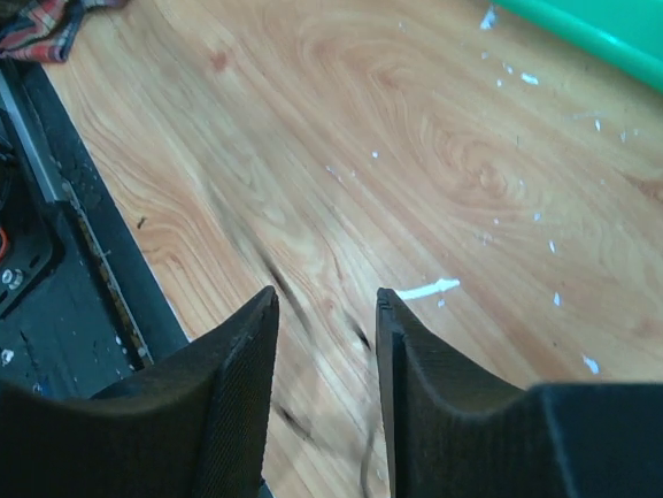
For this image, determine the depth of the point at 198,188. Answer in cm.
29.8

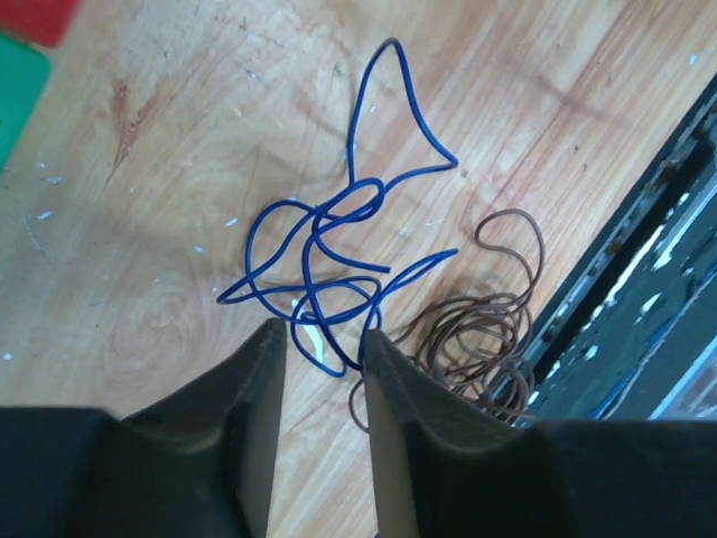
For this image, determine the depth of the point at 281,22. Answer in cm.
14.1

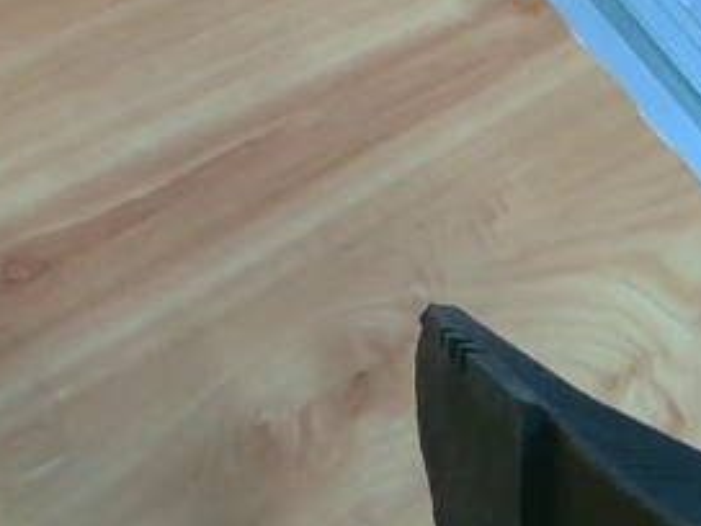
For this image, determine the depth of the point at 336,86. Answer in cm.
24.9

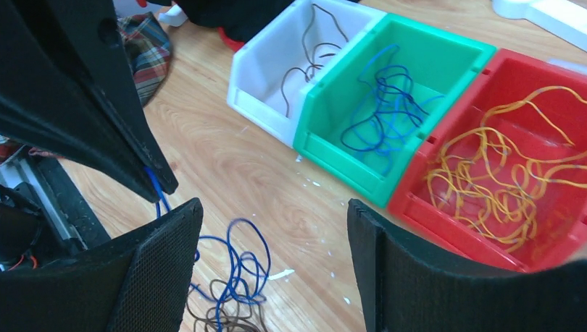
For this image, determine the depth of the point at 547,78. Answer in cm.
27.3

